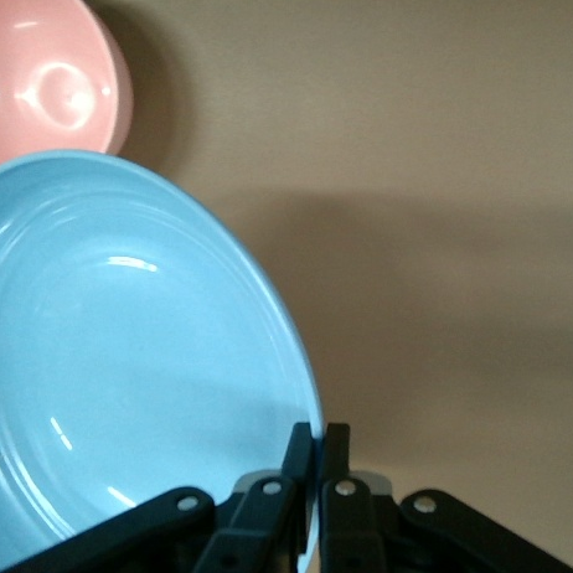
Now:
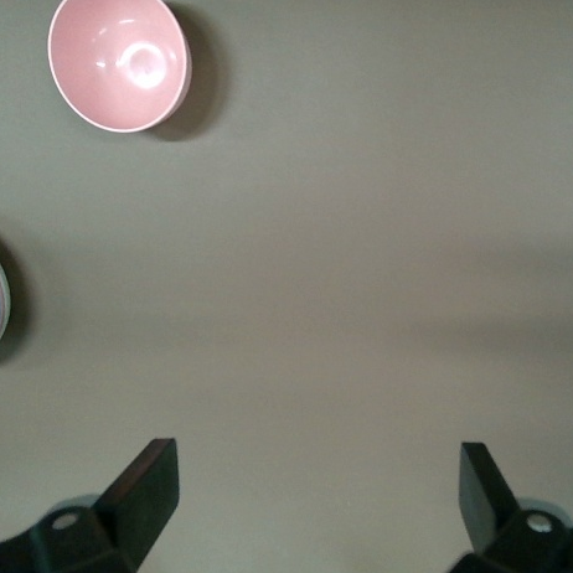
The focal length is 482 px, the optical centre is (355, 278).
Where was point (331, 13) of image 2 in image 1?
[351, 22]
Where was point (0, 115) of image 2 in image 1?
out of view
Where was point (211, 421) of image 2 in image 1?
out of view
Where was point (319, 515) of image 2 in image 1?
out of view
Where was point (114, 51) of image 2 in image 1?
[12, 71]
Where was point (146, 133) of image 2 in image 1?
hidden
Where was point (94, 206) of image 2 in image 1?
out of view
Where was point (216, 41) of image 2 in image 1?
[172, 60]
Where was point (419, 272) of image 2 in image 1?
[465, 403]
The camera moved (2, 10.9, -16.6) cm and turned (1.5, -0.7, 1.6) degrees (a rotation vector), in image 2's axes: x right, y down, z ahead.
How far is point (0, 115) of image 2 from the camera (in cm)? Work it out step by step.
Match in image 1: out of view, so can't triangulate
Estimated depth: about 52.4 cm
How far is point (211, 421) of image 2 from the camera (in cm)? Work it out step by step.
Match in image 1: out of view, so can't triangulate
Estimated depth: about 59.5 cm
